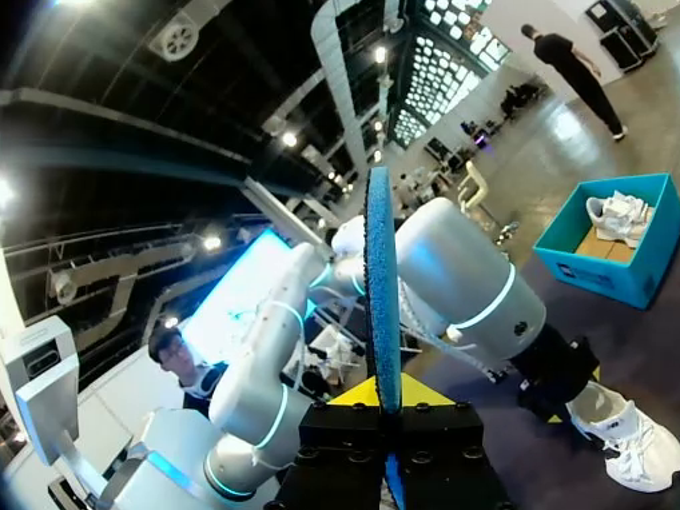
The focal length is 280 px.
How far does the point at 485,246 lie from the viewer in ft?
0.849

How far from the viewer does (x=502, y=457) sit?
0.411 m

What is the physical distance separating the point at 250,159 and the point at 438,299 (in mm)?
6504

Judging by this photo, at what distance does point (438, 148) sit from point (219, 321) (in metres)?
6.621

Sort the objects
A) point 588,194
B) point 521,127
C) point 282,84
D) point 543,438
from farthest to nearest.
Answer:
point 521,127 > point 282,84 > point 588,194 > point 543,438

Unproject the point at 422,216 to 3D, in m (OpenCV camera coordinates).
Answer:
(0.080, -0.038, 0.264)

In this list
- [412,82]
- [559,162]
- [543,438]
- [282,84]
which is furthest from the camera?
[412,82]

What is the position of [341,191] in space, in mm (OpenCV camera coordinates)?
(5, -1662, 7272)

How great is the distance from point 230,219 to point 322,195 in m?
2.476

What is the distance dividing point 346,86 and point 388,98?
1545 millimetres

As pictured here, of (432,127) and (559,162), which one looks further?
(432,127)

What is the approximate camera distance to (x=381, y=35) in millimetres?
4850

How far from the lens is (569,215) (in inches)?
25.05

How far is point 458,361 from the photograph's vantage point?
2.767ft

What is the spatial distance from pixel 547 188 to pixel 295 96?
5.011m

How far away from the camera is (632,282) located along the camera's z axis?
0.312 metres

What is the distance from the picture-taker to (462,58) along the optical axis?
204.41 inches

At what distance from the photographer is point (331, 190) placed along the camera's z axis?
7.297 metres

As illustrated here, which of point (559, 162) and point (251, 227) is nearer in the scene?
point (559, 162)

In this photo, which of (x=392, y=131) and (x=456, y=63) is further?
(x=392, y=131)

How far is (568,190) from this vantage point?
2.220 metres

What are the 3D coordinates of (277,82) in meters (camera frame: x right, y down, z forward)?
(-1.372, -3.347, 4.664)

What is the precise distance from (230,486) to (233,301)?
5.274 feet
